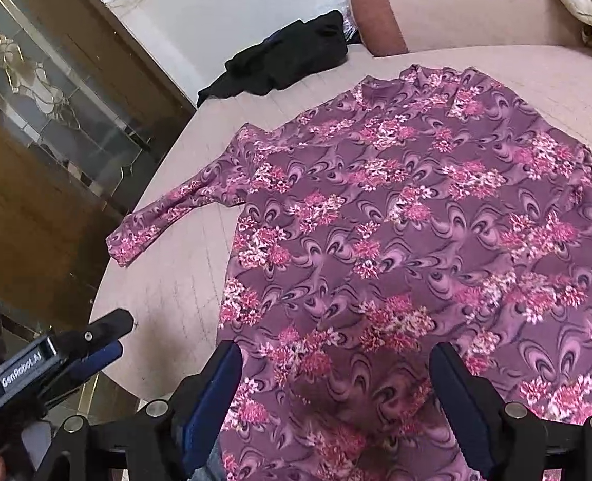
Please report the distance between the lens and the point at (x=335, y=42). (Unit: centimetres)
approximately 58.8 centimetres
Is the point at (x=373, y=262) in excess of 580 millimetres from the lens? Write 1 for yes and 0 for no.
0
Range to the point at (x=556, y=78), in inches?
approximately 12.5 inches
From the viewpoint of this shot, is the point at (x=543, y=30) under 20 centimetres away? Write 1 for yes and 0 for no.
0
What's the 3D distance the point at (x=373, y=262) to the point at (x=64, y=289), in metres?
approximately 0.954 metres
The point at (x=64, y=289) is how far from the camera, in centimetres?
approximately 78.9 centimetres
